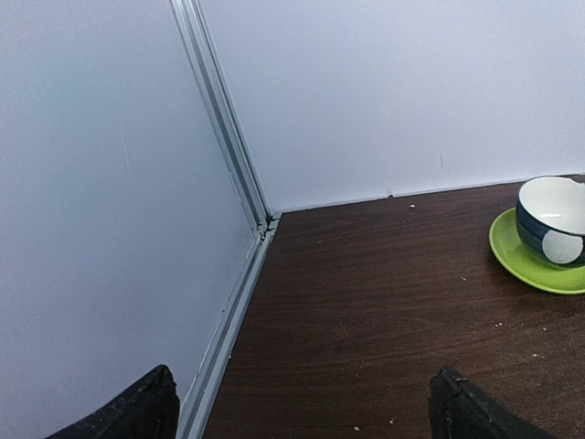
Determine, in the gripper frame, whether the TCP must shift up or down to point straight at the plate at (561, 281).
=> down
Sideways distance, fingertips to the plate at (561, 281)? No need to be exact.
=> 26 cm right
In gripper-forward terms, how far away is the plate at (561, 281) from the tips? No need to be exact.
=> 12 cm
